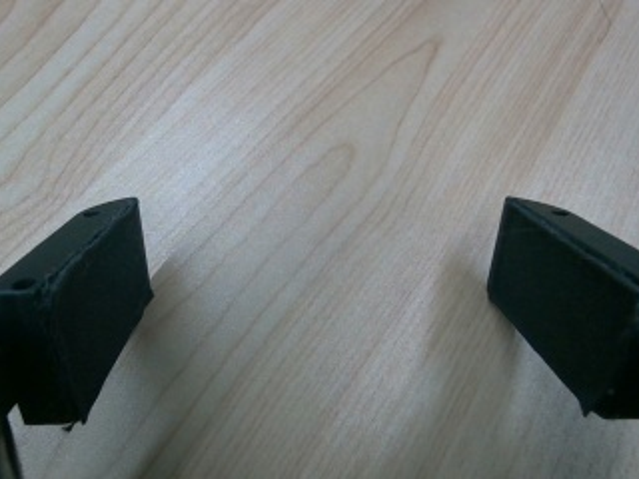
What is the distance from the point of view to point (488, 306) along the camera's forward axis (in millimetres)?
104

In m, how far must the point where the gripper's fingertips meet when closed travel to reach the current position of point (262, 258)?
0.02

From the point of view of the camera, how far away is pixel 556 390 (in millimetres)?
98

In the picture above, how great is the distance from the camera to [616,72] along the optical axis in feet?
0.45

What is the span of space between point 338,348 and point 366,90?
0.244 ft

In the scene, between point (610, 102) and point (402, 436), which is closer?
point (402, 436)

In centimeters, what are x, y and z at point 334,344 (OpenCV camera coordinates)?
(0.3, 2.4, 9.8)

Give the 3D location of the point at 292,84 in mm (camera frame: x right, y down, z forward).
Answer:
(-8, -45, 126)

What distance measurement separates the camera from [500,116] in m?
0.13

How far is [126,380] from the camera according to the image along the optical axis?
0.299ft

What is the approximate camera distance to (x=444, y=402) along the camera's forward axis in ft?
0.31

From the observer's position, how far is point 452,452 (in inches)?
3.59

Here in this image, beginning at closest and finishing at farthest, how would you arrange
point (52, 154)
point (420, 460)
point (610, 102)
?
point (420, 460)
point (52, 154)
point (610, 102)

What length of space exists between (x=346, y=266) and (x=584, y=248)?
50 mm

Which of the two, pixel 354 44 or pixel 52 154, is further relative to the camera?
pixel 354 44

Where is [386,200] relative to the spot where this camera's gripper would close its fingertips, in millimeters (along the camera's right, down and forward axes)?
(14, -16, 0)

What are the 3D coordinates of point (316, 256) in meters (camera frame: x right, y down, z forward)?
(-0.001, 0.004, 0.106)

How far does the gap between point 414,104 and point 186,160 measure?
66mm

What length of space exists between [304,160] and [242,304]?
0.04 m

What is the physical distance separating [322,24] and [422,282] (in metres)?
0.09

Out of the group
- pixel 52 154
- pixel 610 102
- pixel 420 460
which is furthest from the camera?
pixel 610 102

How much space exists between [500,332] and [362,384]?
34 millimetres

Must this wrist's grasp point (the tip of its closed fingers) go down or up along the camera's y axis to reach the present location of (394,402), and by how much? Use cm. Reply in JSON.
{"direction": "down", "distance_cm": 2.9}

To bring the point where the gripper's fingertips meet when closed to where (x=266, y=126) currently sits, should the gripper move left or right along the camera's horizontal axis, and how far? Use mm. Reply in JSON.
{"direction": "left", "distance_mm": 18}

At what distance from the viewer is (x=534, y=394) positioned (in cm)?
9.7

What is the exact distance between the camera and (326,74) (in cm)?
12.8

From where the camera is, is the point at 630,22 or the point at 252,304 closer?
the point at 252,304
